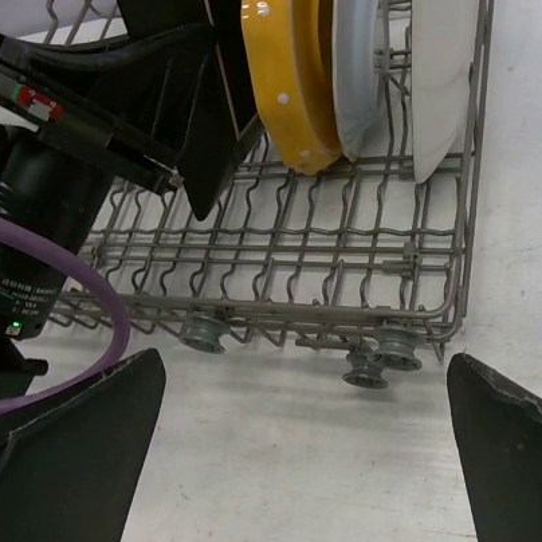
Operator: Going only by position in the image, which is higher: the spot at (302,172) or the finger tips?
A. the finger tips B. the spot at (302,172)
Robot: B.
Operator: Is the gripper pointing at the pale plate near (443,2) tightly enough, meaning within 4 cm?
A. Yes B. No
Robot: B.
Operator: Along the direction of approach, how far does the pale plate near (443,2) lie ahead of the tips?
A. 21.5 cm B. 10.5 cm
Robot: A.
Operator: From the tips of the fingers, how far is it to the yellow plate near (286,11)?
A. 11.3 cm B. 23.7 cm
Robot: B.
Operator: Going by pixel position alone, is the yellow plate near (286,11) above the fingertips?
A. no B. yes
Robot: B.
